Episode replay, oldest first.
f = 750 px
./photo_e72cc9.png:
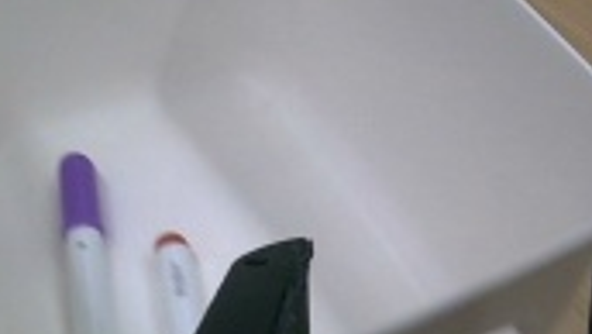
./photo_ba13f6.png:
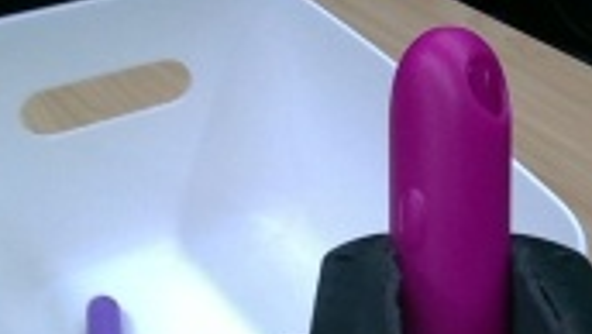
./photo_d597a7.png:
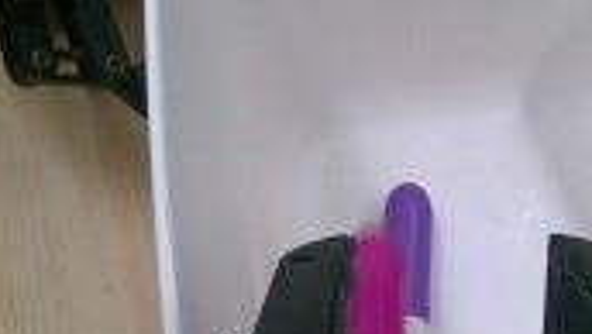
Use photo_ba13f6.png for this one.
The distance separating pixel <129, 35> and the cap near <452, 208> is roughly thirty-one centimetres.
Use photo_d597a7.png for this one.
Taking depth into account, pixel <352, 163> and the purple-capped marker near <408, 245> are four centimetres apart.
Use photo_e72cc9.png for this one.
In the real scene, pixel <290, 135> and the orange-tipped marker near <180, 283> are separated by eleven centimetres, point to point.
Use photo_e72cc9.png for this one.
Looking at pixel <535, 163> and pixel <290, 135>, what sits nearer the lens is pixel <535, 163>.
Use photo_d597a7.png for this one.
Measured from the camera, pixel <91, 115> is twenty-nine centimetres away.
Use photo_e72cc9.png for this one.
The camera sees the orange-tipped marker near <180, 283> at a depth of thirty-two centimetres.
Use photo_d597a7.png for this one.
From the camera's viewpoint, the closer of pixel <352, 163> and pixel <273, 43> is pixel <273, 43>.
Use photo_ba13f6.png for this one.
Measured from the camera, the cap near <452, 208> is nine centimetres away.
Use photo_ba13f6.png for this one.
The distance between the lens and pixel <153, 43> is thirty-eight centimetres.
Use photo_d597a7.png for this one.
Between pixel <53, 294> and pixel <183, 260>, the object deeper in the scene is pixel <53, 294>.
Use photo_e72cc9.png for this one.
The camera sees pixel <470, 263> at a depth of thirty-one centimetres.
